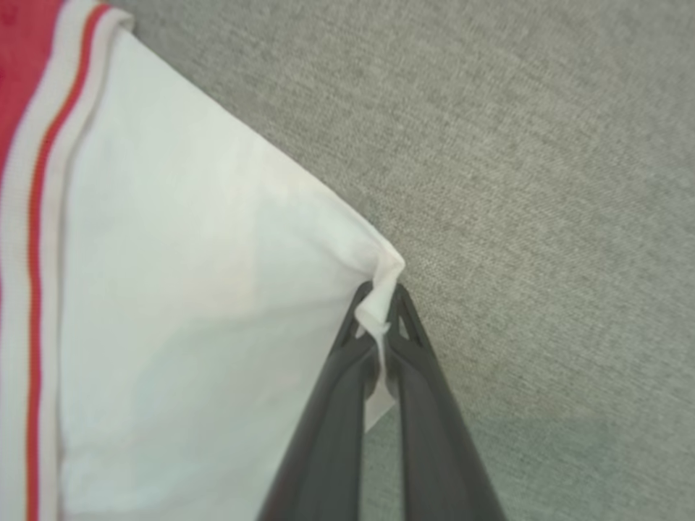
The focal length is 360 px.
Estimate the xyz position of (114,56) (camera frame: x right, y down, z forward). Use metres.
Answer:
(-0.064, -0.056, 0.098)

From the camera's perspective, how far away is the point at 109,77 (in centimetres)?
9.8

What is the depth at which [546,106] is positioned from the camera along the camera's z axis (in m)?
0.10

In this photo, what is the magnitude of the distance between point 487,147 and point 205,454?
0.388 ft

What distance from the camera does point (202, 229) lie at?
0.326 ft

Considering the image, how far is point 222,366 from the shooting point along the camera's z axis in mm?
101

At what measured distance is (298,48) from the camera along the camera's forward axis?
98 mm

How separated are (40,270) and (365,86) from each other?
0.339ft

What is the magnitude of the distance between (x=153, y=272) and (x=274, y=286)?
0.110 ft

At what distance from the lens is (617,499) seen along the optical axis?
0.10 meters

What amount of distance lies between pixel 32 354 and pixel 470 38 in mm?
151

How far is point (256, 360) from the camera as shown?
101 millimetres

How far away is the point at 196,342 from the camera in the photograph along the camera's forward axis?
101 millimetres

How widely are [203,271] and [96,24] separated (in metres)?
0.07

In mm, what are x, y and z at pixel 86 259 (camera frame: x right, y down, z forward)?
(-72, 0, 101)

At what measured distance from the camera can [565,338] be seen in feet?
0.33

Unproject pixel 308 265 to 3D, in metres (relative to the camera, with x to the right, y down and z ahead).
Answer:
(-0.011, 0.001, 0.098)
